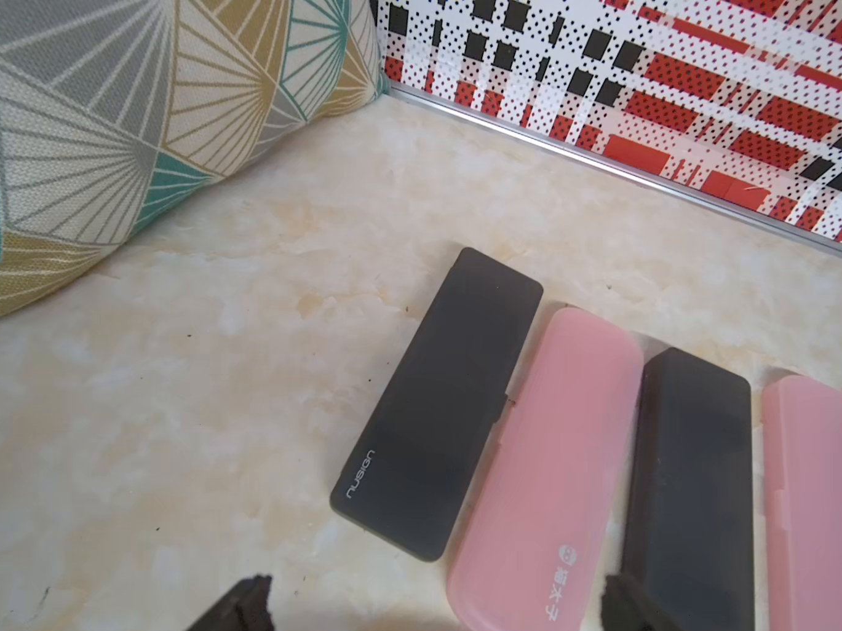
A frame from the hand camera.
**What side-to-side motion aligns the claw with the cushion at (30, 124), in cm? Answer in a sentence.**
Measured sideways from the fingers, the position of the cushion is 17.6 cm left.

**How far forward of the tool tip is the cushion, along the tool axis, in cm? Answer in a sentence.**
Along the tool axis, the cushion sits beyond the tool tip by 14.4 cm.

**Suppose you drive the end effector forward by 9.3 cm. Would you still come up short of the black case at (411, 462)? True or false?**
True

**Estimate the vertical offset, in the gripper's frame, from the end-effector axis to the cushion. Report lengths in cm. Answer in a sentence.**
Looking through the wrist camera, the vertical separation between the gripper's forward line and the cushion is 9.4 cm up.

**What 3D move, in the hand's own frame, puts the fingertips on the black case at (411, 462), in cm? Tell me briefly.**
You'd move 1.1 cm left, 6.5 cm down and 12.5 cm forward.

